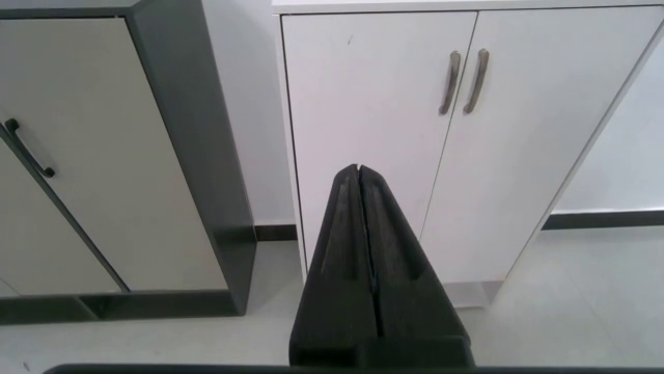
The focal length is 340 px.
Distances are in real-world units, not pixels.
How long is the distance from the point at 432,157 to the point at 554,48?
8.61 inches

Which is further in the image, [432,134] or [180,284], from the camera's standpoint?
[180,284]

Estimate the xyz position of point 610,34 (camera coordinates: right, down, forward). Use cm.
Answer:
(36.4, -20.4, 43.7)

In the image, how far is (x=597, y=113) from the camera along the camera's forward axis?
51.8cm

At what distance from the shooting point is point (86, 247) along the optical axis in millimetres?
676

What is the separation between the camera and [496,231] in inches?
27.48

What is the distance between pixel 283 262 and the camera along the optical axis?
101.1cm

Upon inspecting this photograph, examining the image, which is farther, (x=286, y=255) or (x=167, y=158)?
(x=286, y=255)

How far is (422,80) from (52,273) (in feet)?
2.755

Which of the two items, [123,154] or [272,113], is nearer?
[123,154]

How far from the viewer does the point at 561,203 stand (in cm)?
104.3

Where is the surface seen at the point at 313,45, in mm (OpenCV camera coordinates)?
(-22, -186, 430)

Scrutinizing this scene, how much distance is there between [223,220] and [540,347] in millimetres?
833

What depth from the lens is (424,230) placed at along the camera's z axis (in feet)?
2.243

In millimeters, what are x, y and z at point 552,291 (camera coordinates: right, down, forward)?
(618, 278, 937)

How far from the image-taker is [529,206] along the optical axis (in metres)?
0.655

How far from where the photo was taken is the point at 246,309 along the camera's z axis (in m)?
0.908

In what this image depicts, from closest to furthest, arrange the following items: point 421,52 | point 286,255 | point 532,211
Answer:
point 421,52 → point 532,211 → point 286,255

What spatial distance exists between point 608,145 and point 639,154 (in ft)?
0.356

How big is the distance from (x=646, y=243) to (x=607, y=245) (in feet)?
0.415

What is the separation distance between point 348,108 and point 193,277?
535 mm

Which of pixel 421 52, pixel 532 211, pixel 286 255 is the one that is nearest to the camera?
pixel 421 52

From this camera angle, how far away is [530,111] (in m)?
0.510
